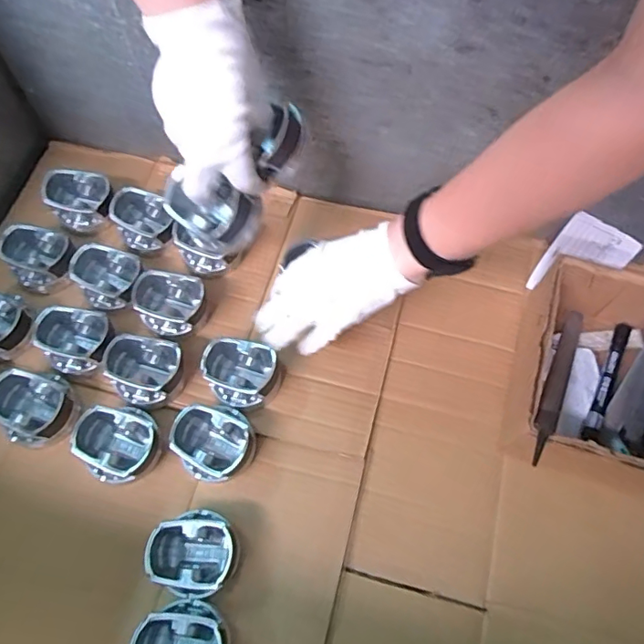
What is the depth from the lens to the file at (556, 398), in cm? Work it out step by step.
Edge pixels: (574, 311), (534, 466)
Real span across the view ~ 16.0 cm
Apparent span = sqrt((574 - 534)**2 + (466 - 311)**2) = 160 px
Focal length ~ 520 px
Depth = focal length * real span / apparent span = 520 * 16.0 / 160 = 52.0 cm
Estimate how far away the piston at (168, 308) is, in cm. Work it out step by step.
Edge pixels: (131, 302), (205, 302)
Real span across the view ~ 8.4 cm
Apparent span = 205 - 131 = 74 px
Depth = focal length * real span / apparent span = 520 * 8.4 / 74 = 59.0 cm
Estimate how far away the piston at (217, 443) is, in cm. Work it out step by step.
Edge pixels: (168, 443), (255, 443)
Real span across the view ~ 8.7 cm
Apparent span = 255 - 168 = 87 px
Depth = focal length * real span / apparent span = 520 * 8.7 / 87 = 52.0 cm
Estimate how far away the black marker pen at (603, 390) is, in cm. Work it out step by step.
Edge pixels: (623, 323), (589, 440)
Real span across the view ~ 12.8 cm
Apparent span = sqrt((623 - 589)**2 + (440 - 323)**2) = 122 px
Depth = focal length * real span / apparent span = 520 * 12.8 / 122 = 54.6 cm
